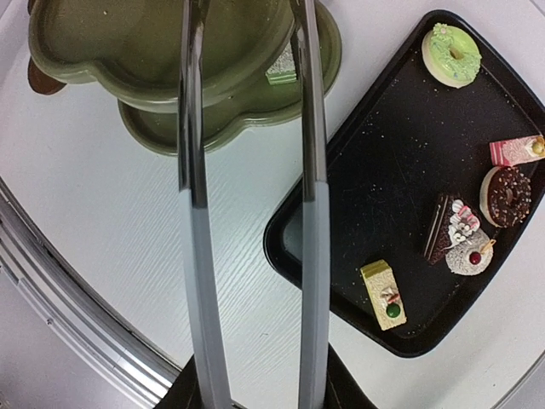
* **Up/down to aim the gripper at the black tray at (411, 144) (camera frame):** up
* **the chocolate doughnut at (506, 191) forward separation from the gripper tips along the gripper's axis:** 6.2 inches
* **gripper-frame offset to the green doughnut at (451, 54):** right: 8.0 inches, up: 4.9 inches, forward: 8.9 inches
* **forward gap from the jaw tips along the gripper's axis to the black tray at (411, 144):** 8.3 inches
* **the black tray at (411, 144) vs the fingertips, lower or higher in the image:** higher
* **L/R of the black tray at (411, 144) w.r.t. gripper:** right
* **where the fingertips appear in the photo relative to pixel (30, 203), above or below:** below
